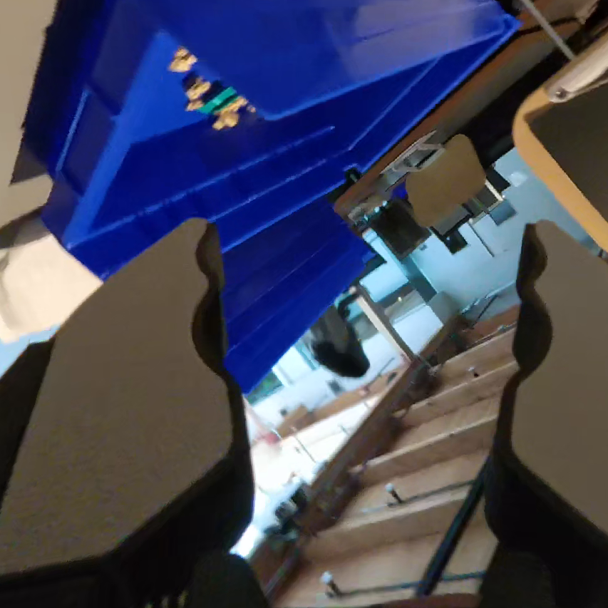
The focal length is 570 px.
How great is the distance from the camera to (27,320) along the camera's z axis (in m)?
0.491

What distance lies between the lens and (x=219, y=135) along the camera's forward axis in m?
0.480

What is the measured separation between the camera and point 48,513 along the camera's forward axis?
71mm

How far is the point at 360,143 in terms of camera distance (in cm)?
55.2

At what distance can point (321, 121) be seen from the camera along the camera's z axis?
547 millimetres

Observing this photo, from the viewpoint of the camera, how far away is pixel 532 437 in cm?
7.3

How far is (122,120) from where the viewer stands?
0.918 ft

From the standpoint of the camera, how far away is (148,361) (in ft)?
0.293
